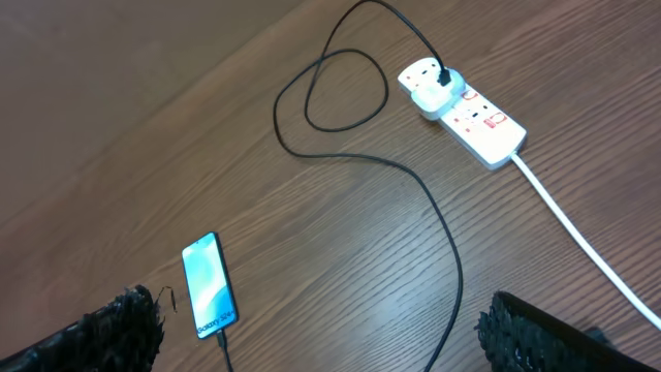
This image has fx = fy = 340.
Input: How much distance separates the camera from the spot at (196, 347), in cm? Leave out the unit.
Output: 51.5
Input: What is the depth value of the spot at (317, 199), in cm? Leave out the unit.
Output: 53.1
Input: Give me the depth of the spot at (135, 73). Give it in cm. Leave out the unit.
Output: 70.4
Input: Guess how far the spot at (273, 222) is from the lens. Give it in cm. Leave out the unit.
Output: 54.7
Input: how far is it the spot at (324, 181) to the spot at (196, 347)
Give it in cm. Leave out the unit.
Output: 32.6
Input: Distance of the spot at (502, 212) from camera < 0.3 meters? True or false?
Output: false
